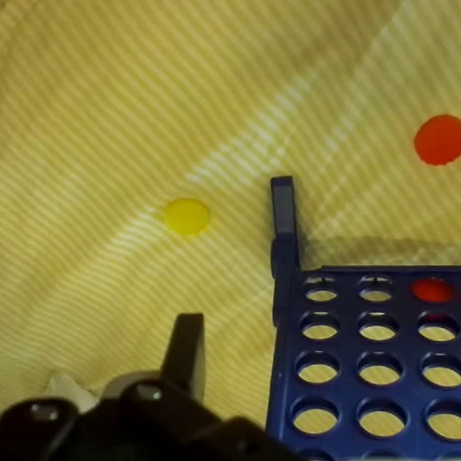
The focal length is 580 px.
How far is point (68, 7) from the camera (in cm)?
33.2
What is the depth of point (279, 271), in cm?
38.1
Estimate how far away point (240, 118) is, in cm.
36.1
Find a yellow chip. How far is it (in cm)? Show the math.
Position in the image: (186, 217)
Edge pixels: (166, 203), (206, 228)
Apparent span = sqrt((206 - 166)**2 + (228 - 203)**2) = 47 px
True span ~ 3.3 cm
Distance = focal length * true span / apparent span = 580 * 3.3 / 47 = 40.7 cm
